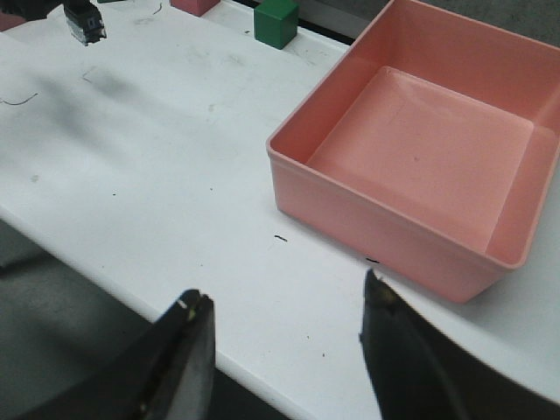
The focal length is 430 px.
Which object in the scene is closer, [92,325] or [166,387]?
[166,387]

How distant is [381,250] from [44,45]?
564 millimetres

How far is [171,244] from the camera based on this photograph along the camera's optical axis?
1.482 feet

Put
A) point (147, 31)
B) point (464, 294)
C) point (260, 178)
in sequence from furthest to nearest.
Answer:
point (147, 31) → point (260, 178) → point (464, 294)

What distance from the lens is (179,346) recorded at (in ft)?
0.289

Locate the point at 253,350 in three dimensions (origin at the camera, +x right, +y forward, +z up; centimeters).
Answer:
(-2.2, 39.1, -13.6)

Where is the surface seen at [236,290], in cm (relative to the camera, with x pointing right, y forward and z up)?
(-4.0, 42.4, -9.0)

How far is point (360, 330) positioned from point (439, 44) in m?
0.385

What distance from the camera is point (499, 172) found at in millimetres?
521

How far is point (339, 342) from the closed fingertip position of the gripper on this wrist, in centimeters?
30.3

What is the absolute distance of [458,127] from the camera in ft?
1.845

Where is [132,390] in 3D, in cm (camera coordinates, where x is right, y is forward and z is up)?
(-2.3, 6.9, -3.0)

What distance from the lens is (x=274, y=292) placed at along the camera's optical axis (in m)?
0.425

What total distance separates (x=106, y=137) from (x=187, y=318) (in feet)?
1.616

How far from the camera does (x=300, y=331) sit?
40.3 centimetres

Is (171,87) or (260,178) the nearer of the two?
(260,178)

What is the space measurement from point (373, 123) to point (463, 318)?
10.27 inches

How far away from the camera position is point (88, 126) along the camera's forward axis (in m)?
0.546

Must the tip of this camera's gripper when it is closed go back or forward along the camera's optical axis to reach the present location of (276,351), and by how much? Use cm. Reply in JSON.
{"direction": "forward", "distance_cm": 27.5}

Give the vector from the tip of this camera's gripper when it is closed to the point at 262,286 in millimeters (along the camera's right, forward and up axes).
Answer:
(-18, 312, -54)

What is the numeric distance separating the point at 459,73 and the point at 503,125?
8.9 cm

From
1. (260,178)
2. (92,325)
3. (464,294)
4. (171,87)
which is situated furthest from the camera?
(92,325)

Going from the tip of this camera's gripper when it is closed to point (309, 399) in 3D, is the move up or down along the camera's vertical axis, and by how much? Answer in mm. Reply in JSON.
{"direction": "down", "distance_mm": 138}

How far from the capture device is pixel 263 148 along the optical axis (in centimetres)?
53.6

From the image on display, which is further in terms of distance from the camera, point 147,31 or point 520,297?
point 147,31

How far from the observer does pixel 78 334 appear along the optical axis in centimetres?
114.2
